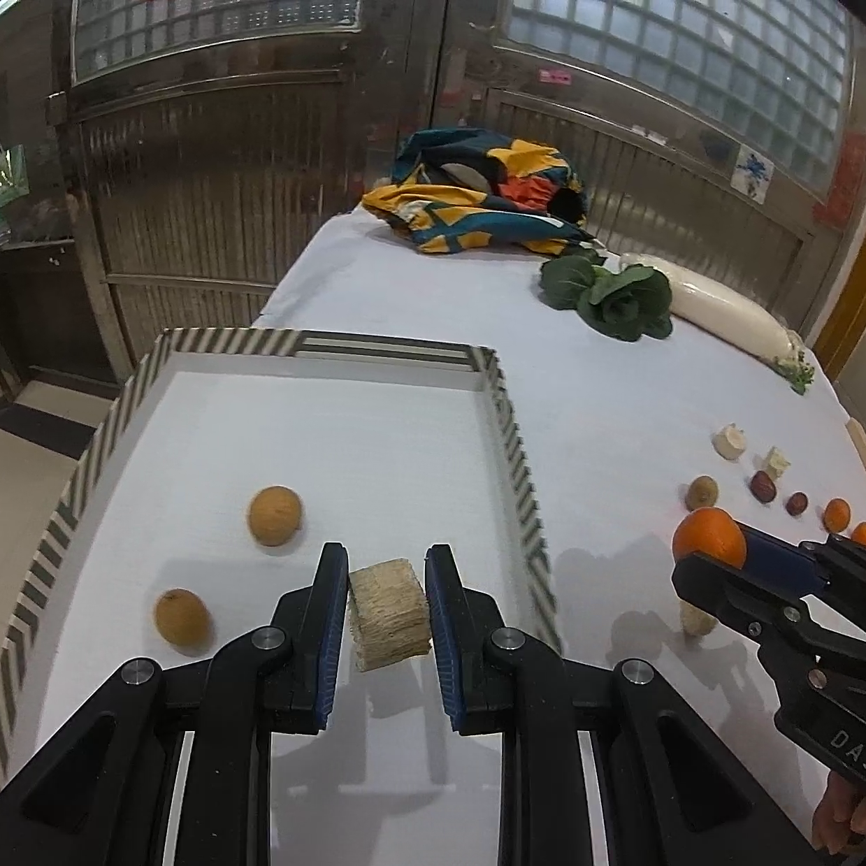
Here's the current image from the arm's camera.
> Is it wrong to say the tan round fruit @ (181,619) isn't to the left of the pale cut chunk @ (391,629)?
yes
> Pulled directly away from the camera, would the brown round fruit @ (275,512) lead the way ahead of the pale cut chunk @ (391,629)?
yes
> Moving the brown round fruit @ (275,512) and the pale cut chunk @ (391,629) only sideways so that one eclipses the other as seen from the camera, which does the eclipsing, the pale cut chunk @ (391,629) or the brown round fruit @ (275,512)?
the pale cut chunk
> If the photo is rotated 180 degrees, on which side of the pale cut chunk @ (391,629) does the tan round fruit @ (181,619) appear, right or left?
right
